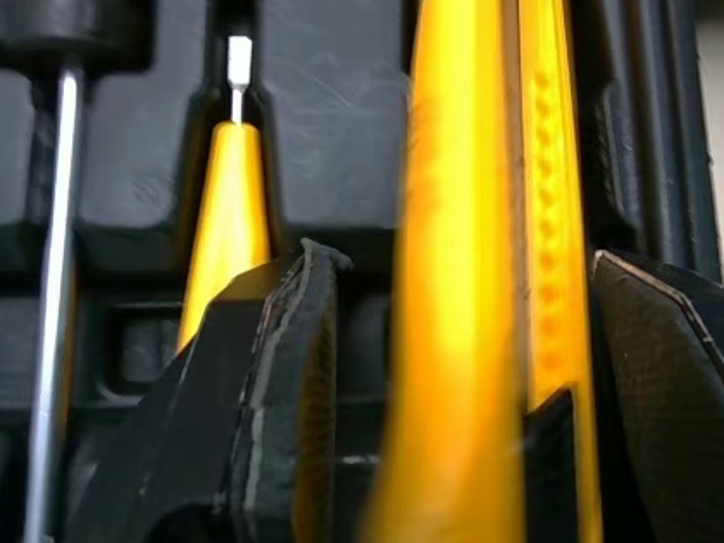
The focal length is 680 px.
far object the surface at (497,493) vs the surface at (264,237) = surface at (264,237)
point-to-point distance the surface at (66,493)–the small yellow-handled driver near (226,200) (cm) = 5.0
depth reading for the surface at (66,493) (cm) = 10.7
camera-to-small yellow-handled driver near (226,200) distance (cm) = 10.5
